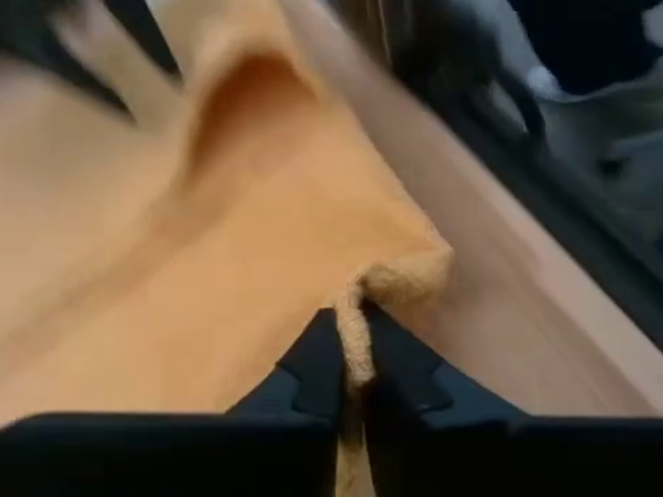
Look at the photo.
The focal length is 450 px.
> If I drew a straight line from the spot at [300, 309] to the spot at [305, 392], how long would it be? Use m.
0.098 m
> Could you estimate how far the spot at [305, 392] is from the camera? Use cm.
6.4 cm
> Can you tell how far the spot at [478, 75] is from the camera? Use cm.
16.2 cm
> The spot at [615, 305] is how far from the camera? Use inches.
5.4 in
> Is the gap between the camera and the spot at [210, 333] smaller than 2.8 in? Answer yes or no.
no
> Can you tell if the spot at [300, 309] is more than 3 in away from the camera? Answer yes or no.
yes
